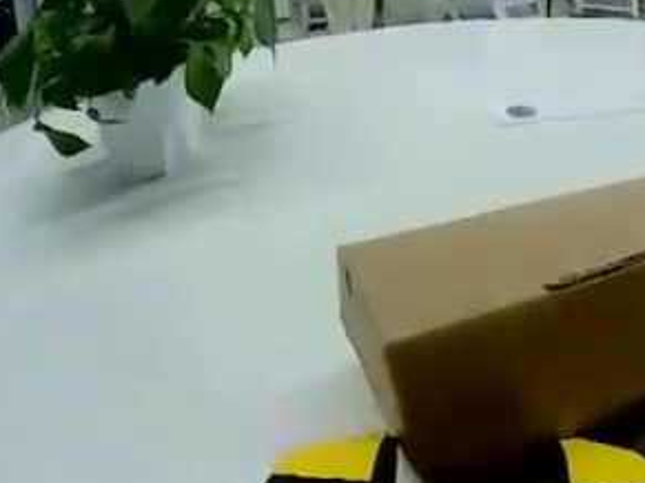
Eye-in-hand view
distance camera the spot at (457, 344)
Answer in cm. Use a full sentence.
From the viewpoint of this photo, the spot at (457, 344) is 9.3 cm away.
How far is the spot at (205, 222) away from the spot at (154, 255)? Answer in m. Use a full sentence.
In the real scene, the spot at (205, 222) and the spot at (154, 255) are separated by 0.064 m, point to point.
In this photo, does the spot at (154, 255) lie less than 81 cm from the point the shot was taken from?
yes
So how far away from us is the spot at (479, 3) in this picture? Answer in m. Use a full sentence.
Looking through the camera, the spot at (479, 3) is about 2.230 m away.
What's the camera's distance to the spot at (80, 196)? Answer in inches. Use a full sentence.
Along the camera's viewing axis, the spot at (80, 196) is 23.2 in out.
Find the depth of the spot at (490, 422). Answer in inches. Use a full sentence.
From where the picture was taken, the spot at (490, 422) is about 3.8 in away.
